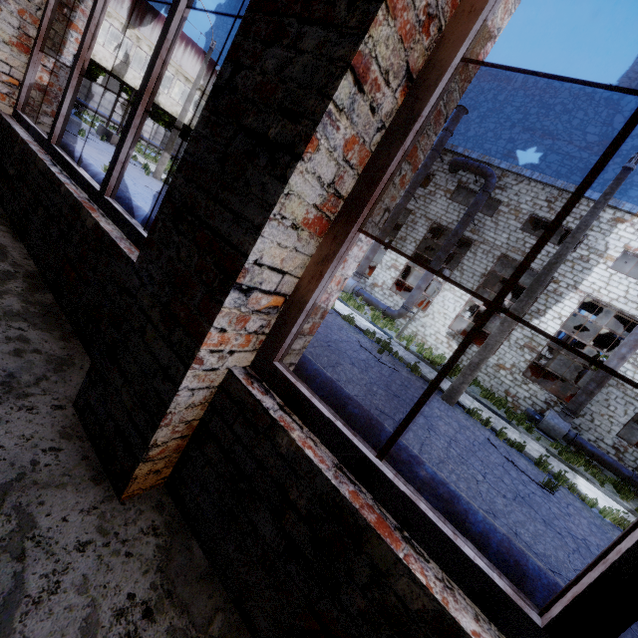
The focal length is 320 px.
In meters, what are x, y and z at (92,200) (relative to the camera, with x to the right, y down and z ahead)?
(-1.70, -0.88, 2.39)

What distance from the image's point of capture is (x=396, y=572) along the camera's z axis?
0.94m

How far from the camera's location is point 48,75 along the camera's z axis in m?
3.59

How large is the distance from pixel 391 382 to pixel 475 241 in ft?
44.1

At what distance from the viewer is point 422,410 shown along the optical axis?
342 inches

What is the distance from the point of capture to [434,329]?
64.4ft

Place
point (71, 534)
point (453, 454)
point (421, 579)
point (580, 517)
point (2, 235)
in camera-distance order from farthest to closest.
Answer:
point (580, 517)
point (453, 454)
point (2, 235)
point (71, 534)
point (421, 579)

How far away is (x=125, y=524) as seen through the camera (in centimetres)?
128

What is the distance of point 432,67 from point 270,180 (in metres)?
0.72

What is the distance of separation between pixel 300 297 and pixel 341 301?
16.4 metres

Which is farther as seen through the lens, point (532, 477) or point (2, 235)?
point (532, 477)

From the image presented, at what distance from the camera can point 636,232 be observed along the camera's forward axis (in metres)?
15.3

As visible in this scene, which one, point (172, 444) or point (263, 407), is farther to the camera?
point (172, 444)

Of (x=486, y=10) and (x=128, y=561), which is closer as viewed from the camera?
(x=486, y=10)

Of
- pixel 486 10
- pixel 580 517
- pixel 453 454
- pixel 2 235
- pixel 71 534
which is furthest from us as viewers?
pixel 580 517

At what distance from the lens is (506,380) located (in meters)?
17.5

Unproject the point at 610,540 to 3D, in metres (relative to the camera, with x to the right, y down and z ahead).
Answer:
(7.04, 5.36, 7.71)

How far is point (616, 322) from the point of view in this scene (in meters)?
29.1

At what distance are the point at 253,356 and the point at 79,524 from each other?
890 millimetres

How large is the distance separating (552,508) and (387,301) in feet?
49.1

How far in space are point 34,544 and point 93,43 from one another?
12.1 feet

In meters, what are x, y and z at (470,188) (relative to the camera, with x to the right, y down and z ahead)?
(9.16, -7.89, 19.34)

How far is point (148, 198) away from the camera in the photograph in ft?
45.5
